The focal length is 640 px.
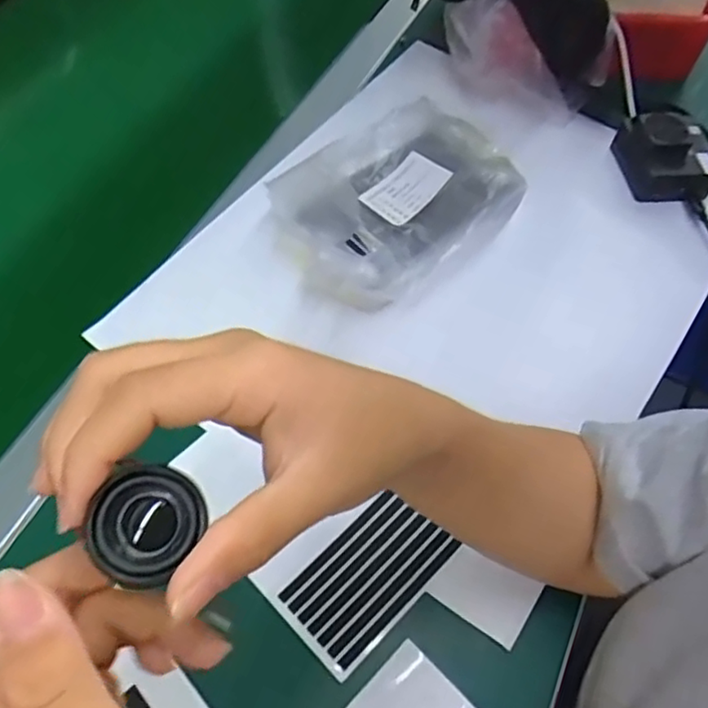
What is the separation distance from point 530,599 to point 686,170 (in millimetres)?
397

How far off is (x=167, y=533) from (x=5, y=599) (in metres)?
0.041

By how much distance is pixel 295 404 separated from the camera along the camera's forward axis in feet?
0.622

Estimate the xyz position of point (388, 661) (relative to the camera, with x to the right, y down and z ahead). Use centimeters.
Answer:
(2.1, 18.8, 38.9)

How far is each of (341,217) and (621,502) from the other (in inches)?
11.41

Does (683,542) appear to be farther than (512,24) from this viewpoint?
No

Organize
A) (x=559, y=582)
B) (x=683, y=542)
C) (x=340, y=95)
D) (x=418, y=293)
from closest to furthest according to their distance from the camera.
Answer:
(x=683, y=542) → (x=559, y=582) → (x=418, y=293) → (x=340, y=95)

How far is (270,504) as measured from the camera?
17.9cm

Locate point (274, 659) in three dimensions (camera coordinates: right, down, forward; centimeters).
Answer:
(-4.8, 18.5, 38.6)

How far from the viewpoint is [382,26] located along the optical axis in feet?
2.297

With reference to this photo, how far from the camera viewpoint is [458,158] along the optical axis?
540 mm

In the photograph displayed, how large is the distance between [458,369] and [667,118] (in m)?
0.290

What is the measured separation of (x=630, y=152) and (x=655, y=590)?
39.0 cm

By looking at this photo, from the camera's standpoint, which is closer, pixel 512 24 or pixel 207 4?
pixel 512 24

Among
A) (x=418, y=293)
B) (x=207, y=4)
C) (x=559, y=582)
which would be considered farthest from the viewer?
(x=207, y=4)

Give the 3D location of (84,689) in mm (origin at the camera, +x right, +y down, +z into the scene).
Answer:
(-63, 78, 148)

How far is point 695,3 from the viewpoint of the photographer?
0.638 meters

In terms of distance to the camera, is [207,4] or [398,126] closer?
[398,126]

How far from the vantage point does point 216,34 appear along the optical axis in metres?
1.443

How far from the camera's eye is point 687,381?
123.8 centimetres

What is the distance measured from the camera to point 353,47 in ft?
2.486

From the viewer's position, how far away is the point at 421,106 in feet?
1.814

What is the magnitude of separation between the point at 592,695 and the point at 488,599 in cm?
7.4
